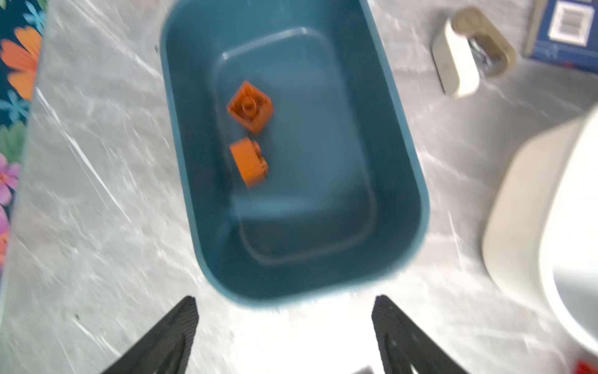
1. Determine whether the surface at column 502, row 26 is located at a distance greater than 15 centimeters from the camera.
Yes
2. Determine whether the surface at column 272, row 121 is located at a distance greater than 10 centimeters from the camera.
Yes
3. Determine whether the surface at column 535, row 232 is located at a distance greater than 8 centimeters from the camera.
Yes
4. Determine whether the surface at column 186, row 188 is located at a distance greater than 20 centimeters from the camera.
No
